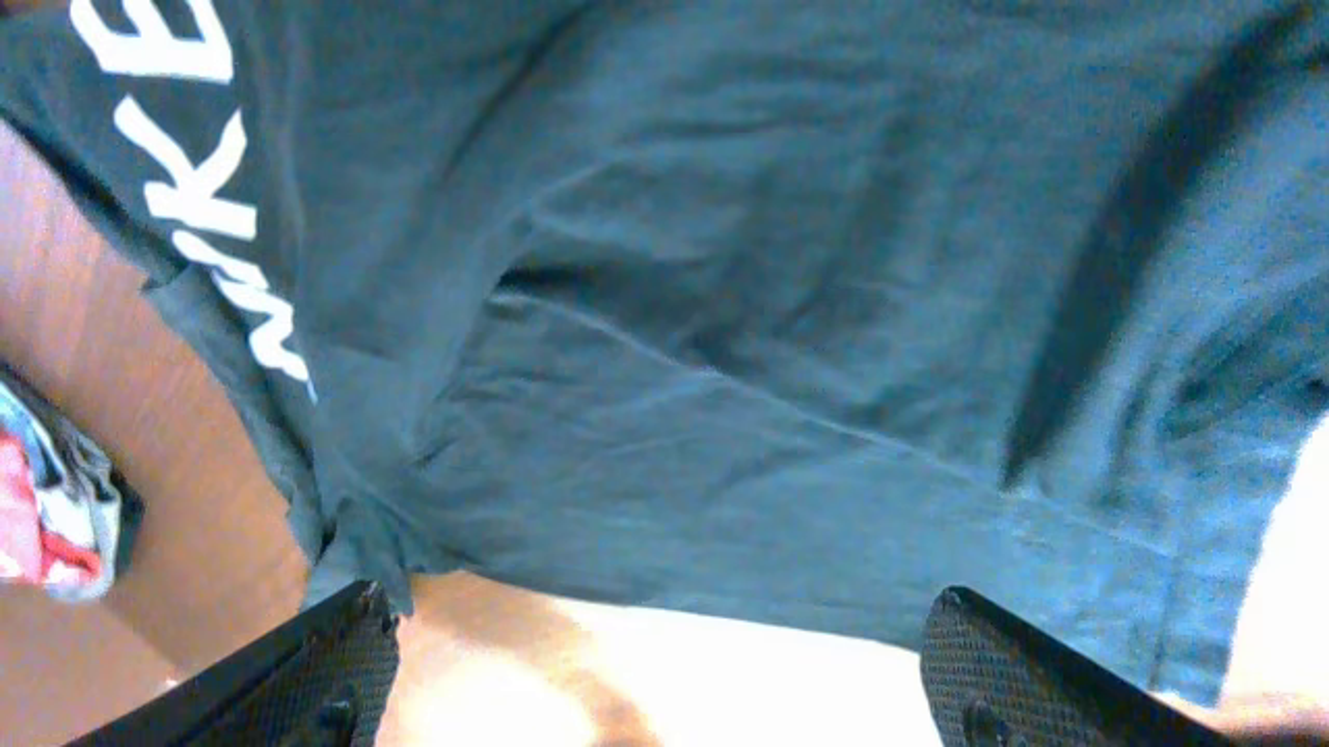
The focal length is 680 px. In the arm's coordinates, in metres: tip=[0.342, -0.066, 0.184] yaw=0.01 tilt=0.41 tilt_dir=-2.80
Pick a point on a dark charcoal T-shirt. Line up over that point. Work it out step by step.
Dark charcoal T-shirt: at (773, 312)
Going straight down, the gripper lands at: (864, 210)
Gap right in the picture ≈ -0.029 m
Gap up in the picture ≈ -0.048 m
Picture right, in the arm's axes = (cos(yaw), sin(yaw)) = (cos(0.01), sin(0.01)) = (1.000, 0.010)
Picture up, in the arm's axes = (-sin(yaw), cos(yaw)) = (-0.010, 1.000)
Move = gap right · picture right + gap up · picture up = -0.029 · (1.000, 0.010) + (-0.048) · (-0.010, 1.000) = (-0.029, -0.048) m
Goal = tip + move = (0.342, -0.066) + (-0.029, -0.048) = (0.313, -0.114) m
Distance to move = √((-0.029)² + (-0.048)²) = 0.056 m
Lined up before the move (within 0.02 m)? 0.056 ≥ 0.02, so no
